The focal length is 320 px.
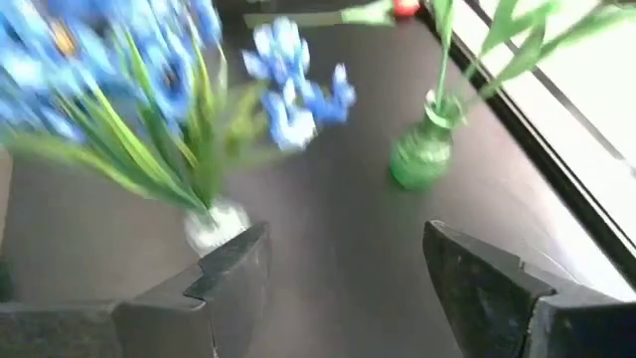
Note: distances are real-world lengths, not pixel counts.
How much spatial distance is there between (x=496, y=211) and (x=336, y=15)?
46.5cm

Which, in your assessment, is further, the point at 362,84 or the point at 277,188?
the point at 362,84

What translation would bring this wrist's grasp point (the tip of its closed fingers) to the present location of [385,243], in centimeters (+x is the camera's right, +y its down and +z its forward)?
(6.7, 6.1, 29.7)

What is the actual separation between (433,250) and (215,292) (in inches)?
2.59

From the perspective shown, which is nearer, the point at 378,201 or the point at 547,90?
the point at 378,201

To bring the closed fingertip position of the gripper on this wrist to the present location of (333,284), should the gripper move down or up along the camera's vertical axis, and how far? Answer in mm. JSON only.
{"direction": "down", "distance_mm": 104}

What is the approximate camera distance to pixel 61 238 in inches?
15.14

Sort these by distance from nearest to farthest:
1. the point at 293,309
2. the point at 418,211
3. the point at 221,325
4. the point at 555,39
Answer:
the point at 221,325 < the point at 555,39 < the point at 293,309 < the point at 418,211

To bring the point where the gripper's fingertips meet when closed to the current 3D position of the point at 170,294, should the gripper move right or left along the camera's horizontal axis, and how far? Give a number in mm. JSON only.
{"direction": "left", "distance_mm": 39}

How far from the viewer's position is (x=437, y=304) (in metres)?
0.374

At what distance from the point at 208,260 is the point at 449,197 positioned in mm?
422

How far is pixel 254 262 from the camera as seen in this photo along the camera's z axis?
0.081 m

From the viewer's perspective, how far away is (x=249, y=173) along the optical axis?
444 millimetres

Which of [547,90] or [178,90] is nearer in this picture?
[178,90]

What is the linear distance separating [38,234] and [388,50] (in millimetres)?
590

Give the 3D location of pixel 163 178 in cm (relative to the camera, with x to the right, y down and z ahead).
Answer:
(-10.1, -0.1, 20.2)

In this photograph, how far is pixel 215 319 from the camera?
0.197 ft

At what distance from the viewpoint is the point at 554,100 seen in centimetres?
54.7

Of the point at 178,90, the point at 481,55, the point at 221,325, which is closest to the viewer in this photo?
the point at 221,325

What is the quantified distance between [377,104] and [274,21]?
269 mm

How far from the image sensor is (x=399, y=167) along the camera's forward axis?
0.412 m

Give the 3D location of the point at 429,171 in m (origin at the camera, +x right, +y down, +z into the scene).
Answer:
(0.130, -0.010, 0.395)

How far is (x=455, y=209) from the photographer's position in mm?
437

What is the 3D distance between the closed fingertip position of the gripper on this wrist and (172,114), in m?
0.124

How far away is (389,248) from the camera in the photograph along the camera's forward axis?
0.404m

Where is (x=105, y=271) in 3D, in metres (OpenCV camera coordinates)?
(-0.251, 0.106, 0.368)

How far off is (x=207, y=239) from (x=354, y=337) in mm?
194
